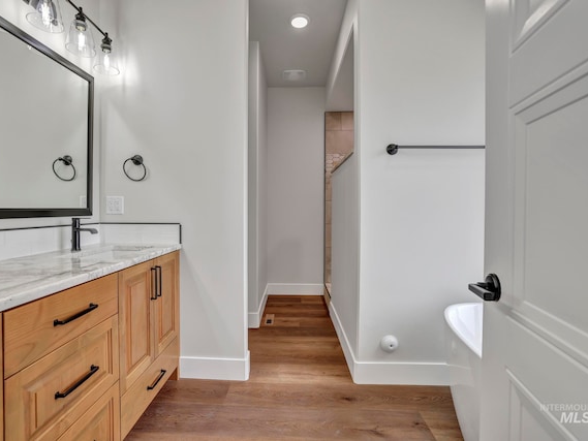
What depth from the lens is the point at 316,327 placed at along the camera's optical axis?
2.72 metres

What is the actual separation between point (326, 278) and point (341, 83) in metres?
2.18

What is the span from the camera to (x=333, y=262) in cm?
303

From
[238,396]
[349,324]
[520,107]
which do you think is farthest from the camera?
[349,324]

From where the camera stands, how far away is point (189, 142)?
1.86 m

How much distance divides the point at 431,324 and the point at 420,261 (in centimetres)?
40

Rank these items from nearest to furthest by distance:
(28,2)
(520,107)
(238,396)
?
(520,107) < (28,2) < (238,396)

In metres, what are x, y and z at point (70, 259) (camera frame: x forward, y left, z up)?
(1.26, 0.97, -0.17)

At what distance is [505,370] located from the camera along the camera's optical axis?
0.77m

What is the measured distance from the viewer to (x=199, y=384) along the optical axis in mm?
1822

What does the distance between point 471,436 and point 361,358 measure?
665mm

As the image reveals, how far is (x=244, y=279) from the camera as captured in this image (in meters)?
1.90

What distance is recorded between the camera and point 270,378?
6.25 feet

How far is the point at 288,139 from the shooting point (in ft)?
12.2

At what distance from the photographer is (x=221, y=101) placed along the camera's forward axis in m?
1.86

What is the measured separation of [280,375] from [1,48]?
2.20 meters

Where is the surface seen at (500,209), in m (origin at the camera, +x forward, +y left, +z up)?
(0.79, -0.53, 0.03)

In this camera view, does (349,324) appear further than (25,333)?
Yes

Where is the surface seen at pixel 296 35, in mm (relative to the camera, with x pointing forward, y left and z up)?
(2660, -14, 1652)

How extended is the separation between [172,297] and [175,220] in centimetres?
48

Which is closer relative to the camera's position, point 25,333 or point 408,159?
point 25,333

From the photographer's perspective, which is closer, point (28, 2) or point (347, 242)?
point (28, 2)

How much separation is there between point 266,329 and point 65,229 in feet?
5.74
